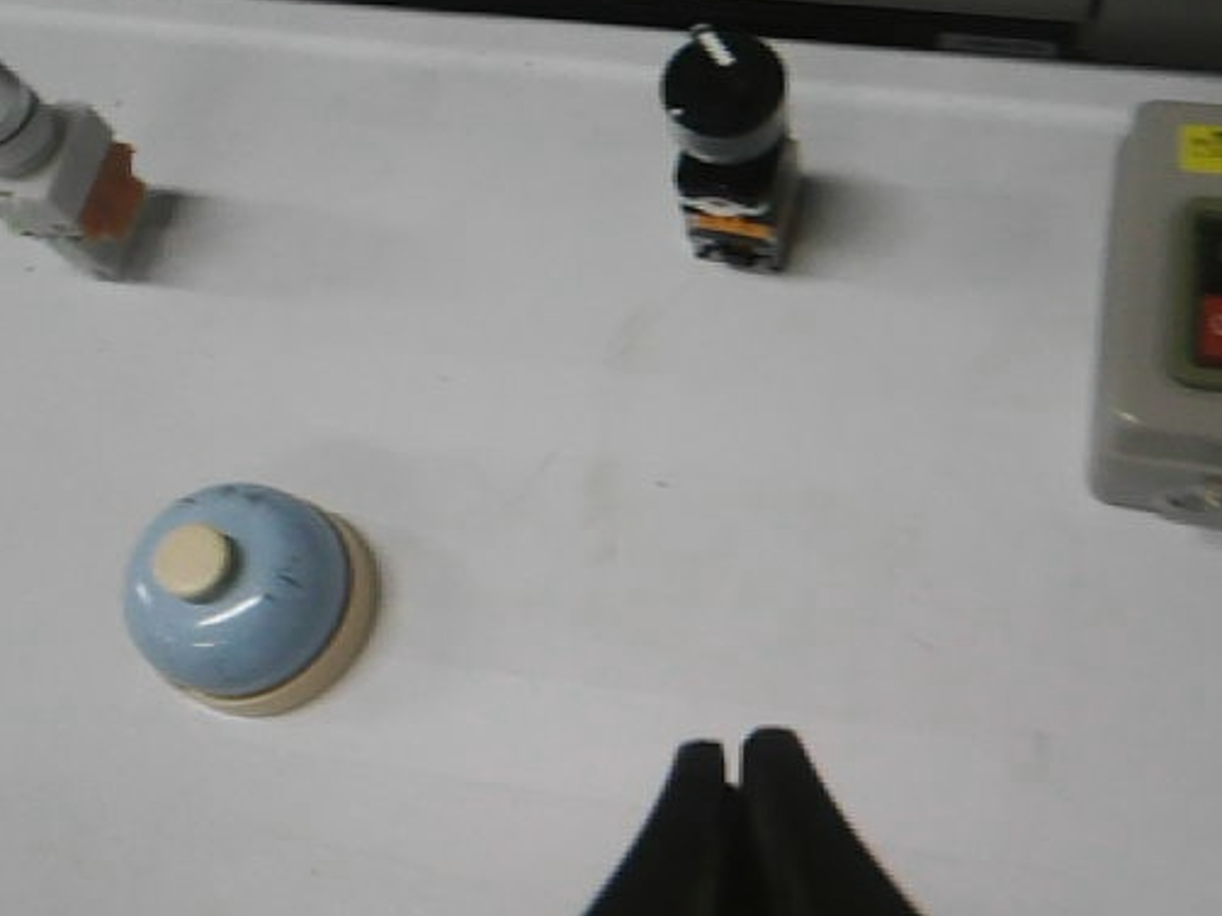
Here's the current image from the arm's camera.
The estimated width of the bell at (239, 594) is 6 cm.
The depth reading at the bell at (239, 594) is 31 cm.
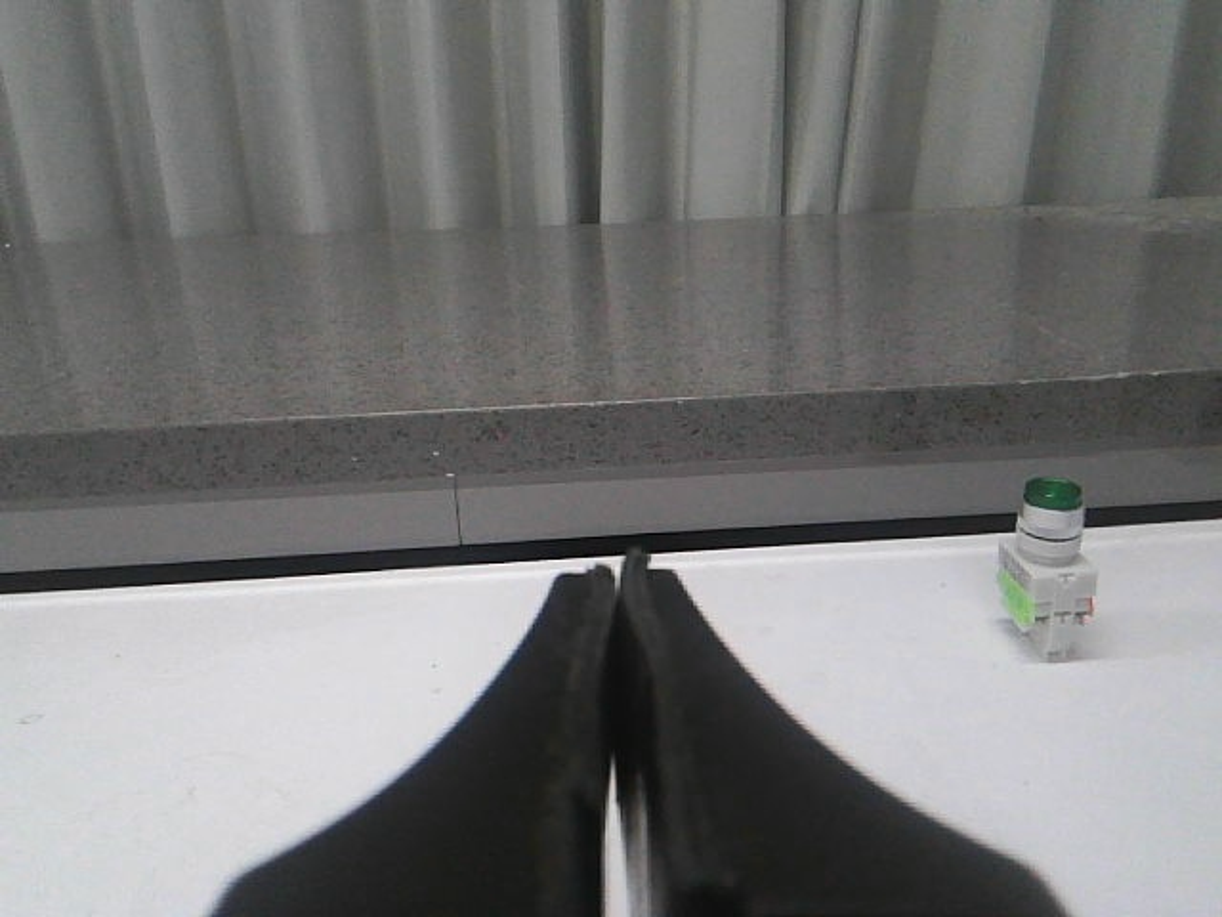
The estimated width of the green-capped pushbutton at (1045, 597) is 4 cm.
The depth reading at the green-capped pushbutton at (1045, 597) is 42 cm.
